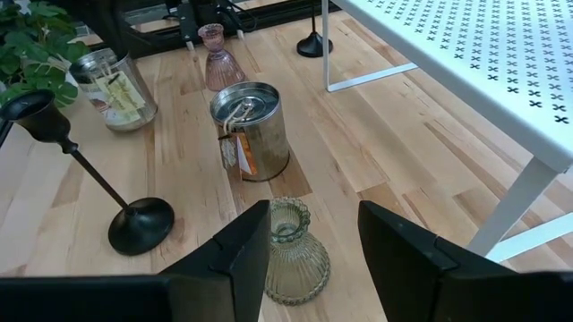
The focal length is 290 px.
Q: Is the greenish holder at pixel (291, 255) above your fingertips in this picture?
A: No.
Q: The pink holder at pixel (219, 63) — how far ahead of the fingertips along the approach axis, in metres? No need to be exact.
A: Looks like 0.41 m.
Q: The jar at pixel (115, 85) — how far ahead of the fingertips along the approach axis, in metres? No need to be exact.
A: Looks like 0.31 m.
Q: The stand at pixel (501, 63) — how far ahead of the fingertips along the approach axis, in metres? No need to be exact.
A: Looks like 0.12 m.
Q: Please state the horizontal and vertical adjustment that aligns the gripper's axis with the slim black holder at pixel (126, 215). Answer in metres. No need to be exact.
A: Shift 0.18 m left and 0.10 m down.
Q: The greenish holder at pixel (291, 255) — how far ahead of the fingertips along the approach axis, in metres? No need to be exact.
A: Looks like 0.09 m.
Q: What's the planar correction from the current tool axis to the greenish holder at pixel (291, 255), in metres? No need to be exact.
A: It's 0.01 m left and 0.10 m down.
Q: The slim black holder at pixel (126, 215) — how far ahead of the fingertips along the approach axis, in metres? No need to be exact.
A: Looks like 0.17 m.
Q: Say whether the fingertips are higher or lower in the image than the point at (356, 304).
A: The fingertips are higher in the image.
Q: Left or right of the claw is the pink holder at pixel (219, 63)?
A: My answer: left.
